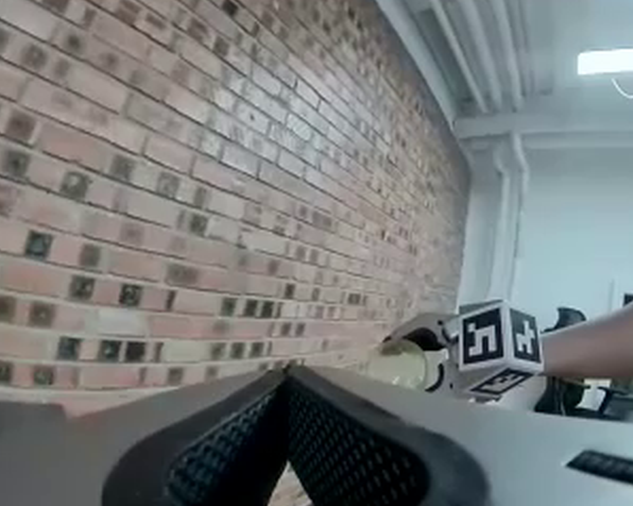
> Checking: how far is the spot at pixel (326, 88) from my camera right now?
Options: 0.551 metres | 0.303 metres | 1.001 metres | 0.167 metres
1.001 metres
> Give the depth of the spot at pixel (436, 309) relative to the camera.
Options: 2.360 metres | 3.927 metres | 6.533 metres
2.360 metres
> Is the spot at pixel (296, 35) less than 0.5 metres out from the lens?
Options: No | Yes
No
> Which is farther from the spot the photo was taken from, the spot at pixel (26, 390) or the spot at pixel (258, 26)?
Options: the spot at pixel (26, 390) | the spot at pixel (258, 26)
the spot at pixel (258, 26)
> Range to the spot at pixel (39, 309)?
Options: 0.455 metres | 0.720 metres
0.455 metres
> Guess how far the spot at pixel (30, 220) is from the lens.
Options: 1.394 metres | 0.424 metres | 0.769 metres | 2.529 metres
0.424 metres
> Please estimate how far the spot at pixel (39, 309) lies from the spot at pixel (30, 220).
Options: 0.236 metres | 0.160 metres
0.160 metres
